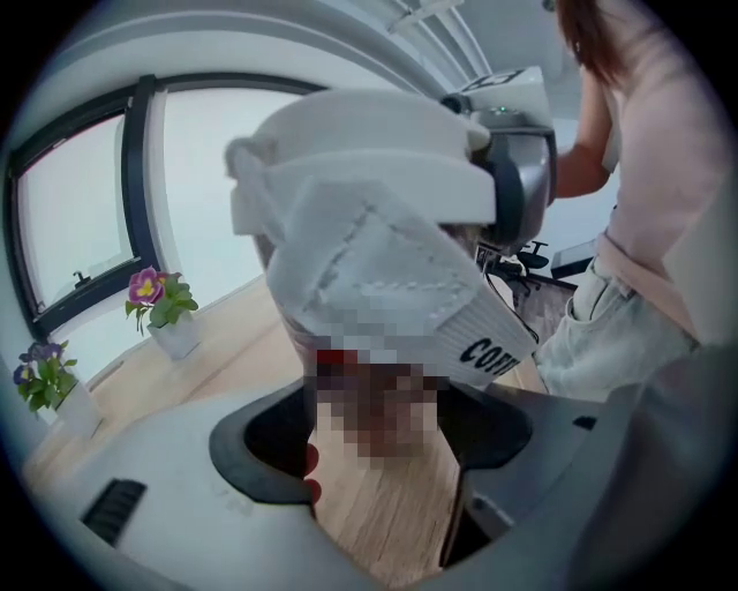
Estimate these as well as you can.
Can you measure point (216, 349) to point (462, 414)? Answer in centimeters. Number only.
33.8
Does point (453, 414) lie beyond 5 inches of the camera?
no
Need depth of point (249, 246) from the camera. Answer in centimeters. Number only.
78.4
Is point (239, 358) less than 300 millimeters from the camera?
yes
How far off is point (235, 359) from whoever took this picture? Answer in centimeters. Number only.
20.5
